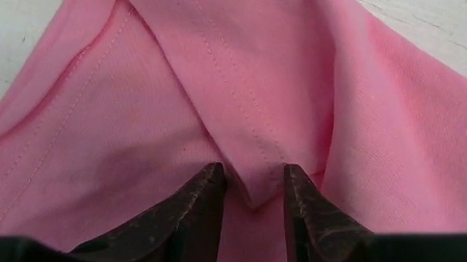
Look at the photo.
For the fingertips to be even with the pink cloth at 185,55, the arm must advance 30 millimeters.
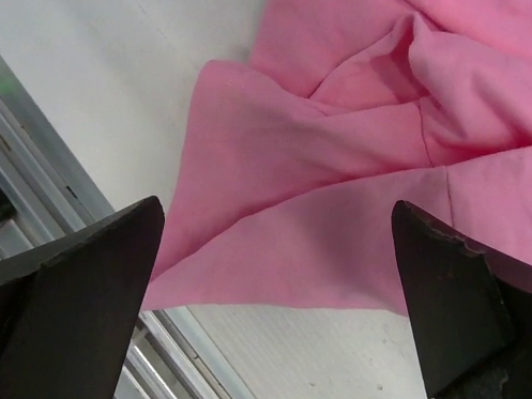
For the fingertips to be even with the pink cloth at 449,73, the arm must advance 48 millimeters.
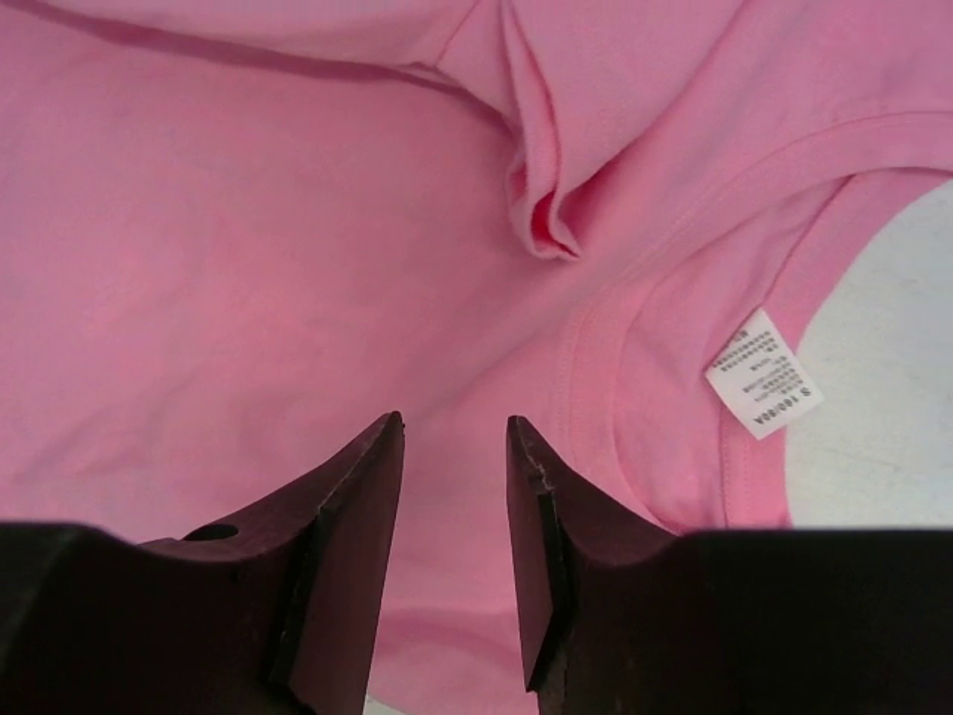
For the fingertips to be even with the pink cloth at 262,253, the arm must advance 89 millimeters.
